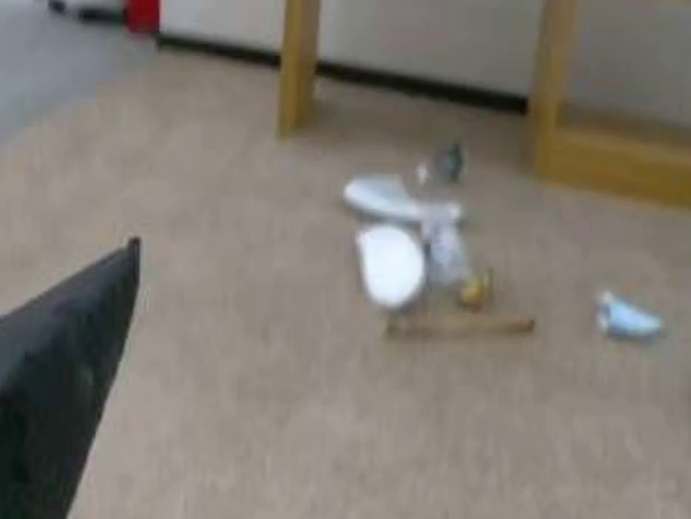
Nearer to camera: point 518,235, or point 293,493?

It looks like point 293,493 is nearer.

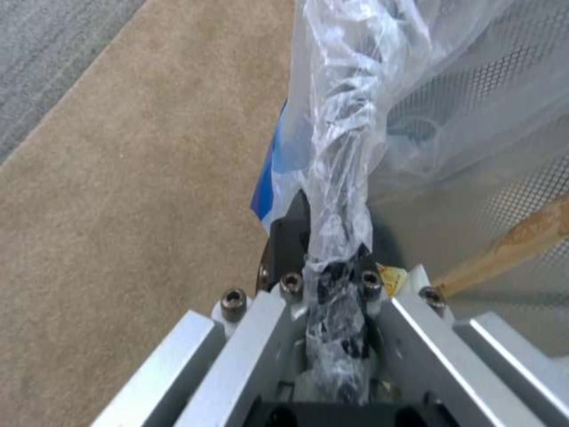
Nearer to camera: point 117,81, or point 117,375?

It looks like point 117,375 is nearer.

